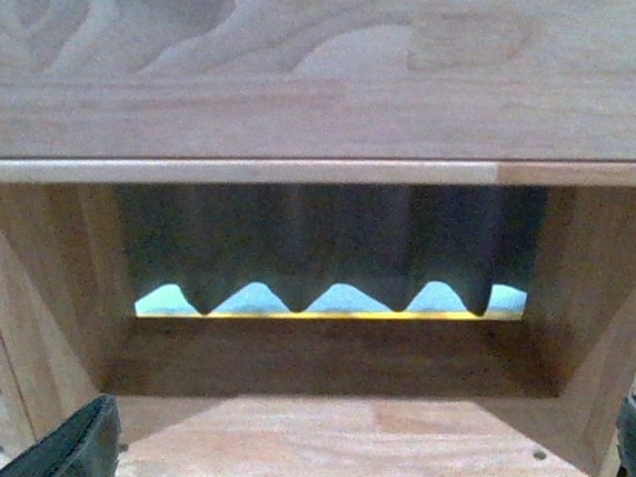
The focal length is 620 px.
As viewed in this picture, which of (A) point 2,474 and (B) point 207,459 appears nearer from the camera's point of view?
(A) point 2,474

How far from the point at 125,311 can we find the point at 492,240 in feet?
1.592

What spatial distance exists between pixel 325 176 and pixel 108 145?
0.156 m

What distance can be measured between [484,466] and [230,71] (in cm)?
48.1

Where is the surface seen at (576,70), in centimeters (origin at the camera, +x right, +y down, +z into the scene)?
(16.8, -10.9, 40.5)

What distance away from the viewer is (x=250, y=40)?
401mm

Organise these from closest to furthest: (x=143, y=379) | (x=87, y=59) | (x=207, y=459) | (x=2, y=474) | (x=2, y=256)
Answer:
(x=2, y=474), (x=87, y=59), (x=2, y=256), (x=207, y=459), (x=143, y=379)

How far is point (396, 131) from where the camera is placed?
1.404ft

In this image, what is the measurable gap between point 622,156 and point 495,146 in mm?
91

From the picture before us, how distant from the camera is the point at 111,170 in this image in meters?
0.448

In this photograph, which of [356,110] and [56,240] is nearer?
[356,110]

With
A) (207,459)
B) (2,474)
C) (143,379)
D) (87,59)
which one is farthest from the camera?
(143,379)

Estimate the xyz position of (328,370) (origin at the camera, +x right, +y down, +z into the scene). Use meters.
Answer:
(0.014, 0.172, 0.789)

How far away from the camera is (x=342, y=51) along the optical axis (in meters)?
0.403

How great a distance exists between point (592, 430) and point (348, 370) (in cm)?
29.7

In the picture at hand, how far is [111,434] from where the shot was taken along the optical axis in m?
0.097

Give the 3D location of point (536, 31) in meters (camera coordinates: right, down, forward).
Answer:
(0.137, -0.130, 0.394)

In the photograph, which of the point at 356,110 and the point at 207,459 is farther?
the point at 207,459

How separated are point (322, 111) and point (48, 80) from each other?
18.6 cm

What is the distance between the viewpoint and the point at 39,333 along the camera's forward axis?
0.543 meters

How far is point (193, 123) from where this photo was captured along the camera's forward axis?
42.9 centimetres

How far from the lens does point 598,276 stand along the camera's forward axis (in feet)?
1.958

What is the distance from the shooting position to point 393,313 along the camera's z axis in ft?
2.864
